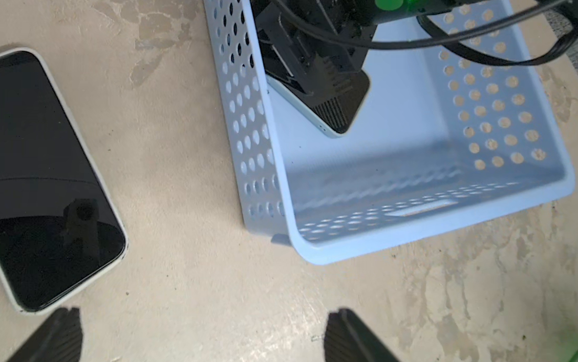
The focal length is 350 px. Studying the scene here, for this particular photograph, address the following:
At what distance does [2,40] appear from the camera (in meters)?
0.195

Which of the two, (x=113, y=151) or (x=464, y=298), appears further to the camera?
(x=464, y=298)

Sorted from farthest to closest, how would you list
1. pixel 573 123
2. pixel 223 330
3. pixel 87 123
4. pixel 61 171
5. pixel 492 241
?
pixel 573 123 > pixel 492 241 > pixel 223 330 > pixel 87 123 > pixel 61 171

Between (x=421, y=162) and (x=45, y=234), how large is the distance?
318 millimetres

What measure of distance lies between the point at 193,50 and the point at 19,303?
0.199 metres

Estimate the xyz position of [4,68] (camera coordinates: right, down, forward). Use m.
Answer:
(-0.180, -0.066, 0.184)

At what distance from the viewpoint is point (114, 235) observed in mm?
213

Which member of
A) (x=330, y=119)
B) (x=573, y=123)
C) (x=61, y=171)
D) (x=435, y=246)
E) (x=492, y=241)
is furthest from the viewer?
(x=573, y=123)

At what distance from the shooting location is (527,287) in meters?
0.405

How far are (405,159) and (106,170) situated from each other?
0.262m

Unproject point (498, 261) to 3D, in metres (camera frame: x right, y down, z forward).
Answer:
(0.184, 0.064, 0.392)

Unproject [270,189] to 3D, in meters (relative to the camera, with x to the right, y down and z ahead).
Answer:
(-0.013, 0.004, 0.220)

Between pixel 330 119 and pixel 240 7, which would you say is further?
pixel 330 119

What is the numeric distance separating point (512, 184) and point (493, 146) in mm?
39

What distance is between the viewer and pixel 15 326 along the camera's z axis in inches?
7.47

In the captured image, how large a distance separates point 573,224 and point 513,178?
16.1 centimetres

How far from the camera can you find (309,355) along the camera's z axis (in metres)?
0.284

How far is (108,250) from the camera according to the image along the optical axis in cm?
21.0

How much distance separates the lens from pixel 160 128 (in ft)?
0.805

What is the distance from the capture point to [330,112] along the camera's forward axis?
12.18 inches

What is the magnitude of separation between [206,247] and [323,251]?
91mm

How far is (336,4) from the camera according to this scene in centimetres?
21.2

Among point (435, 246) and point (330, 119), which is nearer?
point (330, 119)
